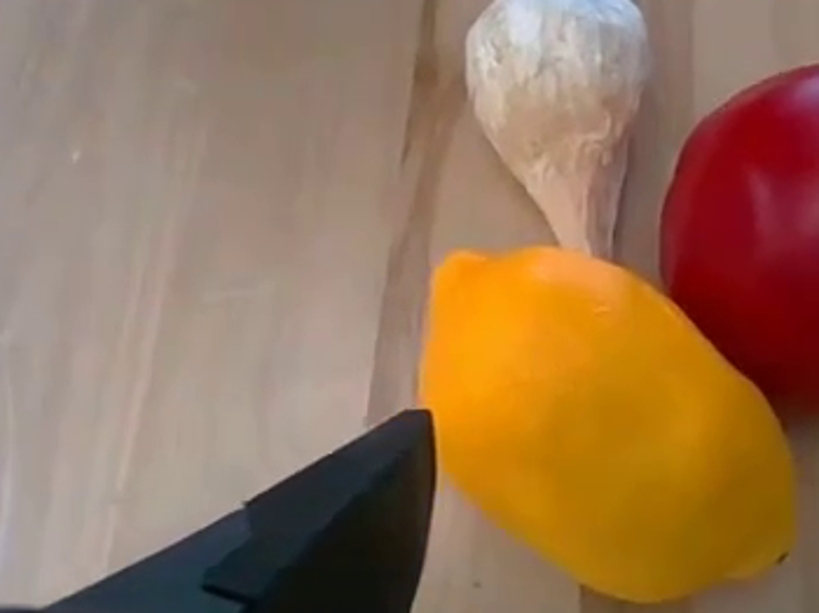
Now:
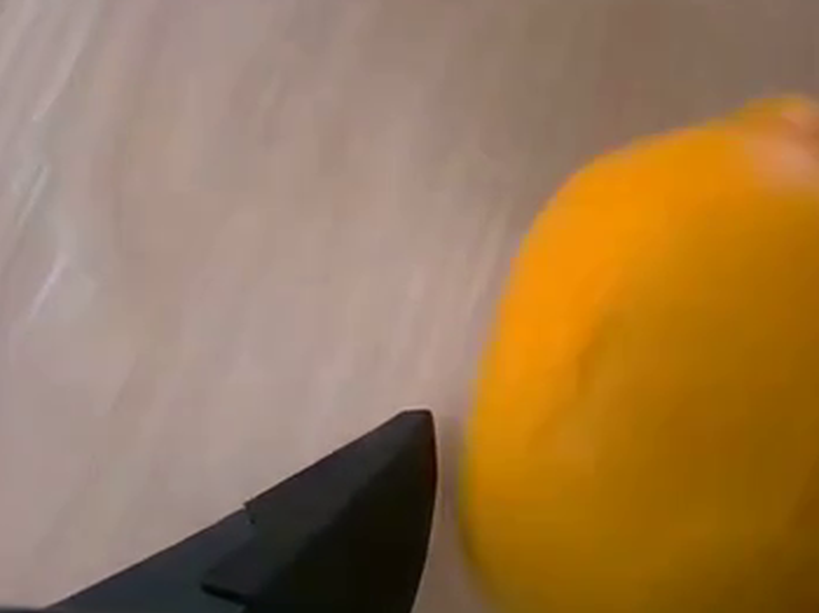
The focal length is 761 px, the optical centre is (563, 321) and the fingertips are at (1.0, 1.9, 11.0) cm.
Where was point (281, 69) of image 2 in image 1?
[38, 40]
